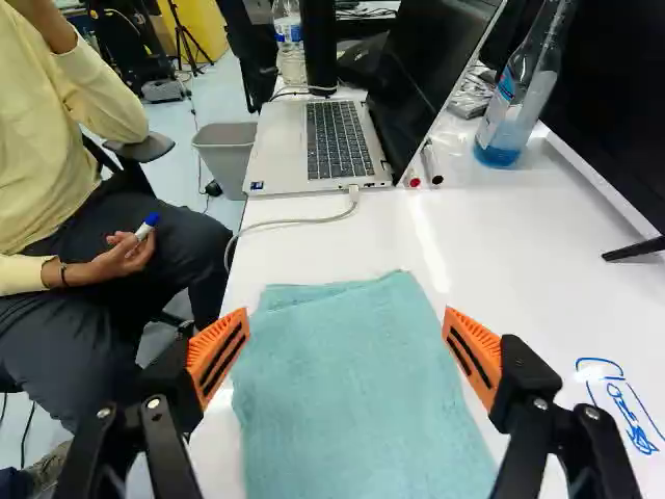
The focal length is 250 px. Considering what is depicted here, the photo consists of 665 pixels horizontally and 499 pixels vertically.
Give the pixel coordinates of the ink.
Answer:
(630, 418)

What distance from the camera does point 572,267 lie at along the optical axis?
287 millimetres

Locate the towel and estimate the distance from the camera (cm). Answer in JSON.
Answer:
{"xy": [349, 401], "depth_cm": 19.3}

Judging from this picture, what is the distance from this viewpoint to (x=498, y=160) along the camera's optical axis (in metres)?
0.403

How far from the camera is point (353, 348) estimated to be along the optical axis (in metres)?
0.220

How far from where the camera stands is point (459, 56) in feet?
0.879

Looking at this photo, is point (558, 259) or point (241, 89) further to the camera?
point (241, 89)

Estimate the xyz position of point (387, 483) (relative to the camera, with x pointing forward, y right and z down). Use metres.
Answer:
(0.162, 0.030, 0.149)

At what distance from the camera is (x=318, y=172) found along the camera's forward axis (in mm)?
386

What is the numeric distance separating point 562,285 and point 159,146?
81.5 centimetres

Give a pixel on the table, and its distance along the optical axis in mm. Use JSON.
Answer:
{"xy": [498, 243], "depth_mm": 310}

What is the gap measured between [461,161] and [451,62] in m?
0.173

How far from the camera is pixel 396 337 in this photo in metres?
0.227

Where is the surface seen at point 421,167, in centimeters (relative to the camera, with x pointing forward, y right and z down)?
(40.8, 13.2, -15.1)

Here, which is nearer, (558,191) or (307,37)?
(558,191)

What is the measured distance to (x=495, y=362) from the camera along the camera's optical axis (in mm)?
121

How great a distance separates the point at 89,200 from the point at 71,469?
0.708m

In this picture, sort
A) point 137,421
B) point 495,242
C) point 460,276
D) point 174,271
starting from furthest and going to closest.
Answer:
1. point 174,271
2. point 495,242
3. point 460,276
4. point 137,421

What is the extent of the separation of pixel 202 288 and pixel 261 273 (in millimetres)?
382

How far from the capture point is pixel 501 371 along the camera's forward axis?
0.375 ft
